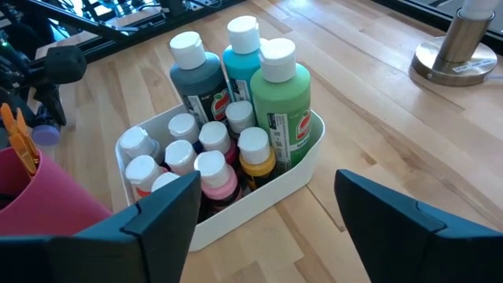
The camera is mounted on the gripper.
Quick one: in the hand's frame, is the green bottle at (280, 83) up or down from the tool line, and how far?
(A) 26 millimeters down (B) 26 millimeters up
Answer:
B
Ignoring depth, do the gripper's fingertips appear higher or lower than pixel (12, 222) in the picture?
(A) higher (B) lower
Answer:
A
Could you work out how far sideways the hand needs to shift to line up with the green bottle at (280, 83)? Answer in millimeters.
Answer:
12 millimeters to the right
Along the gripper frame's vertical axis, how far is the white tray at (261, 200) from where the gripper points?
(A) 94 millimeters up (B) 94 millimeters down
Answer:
B
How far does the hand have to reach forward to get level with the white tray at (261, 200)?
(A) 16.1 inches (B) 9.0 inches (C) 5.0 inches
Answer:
C
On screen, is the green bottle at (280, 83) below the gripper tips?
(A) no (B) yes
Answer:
A
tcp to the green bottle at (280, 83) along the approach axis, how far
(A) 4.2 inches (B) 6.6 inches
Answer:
A
